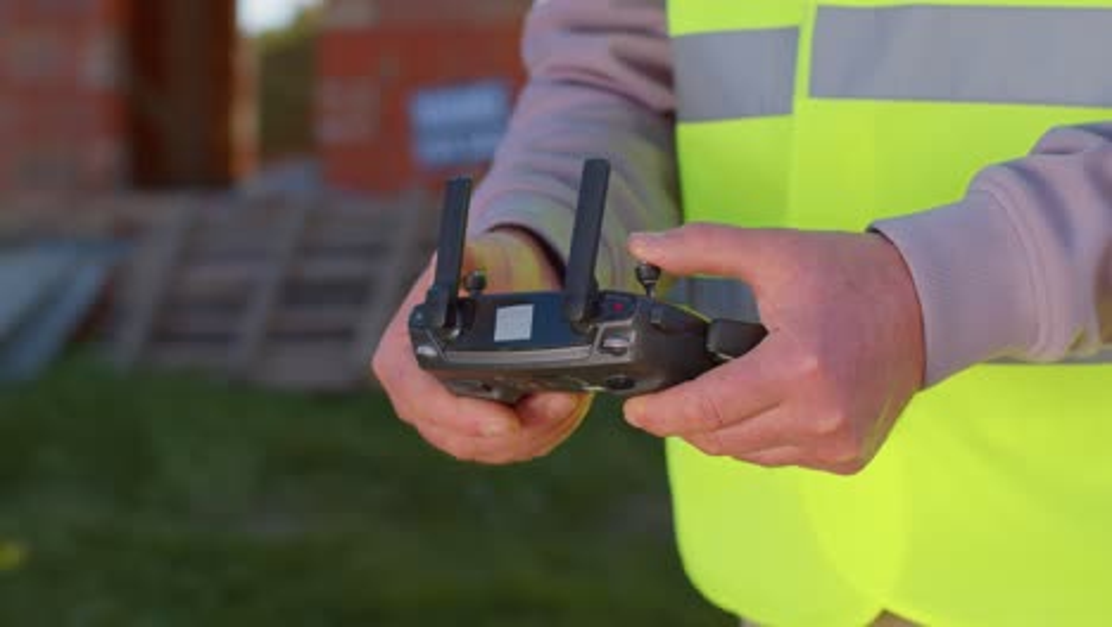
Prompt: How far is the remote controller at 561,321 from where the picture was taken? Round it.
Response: ~128 cm

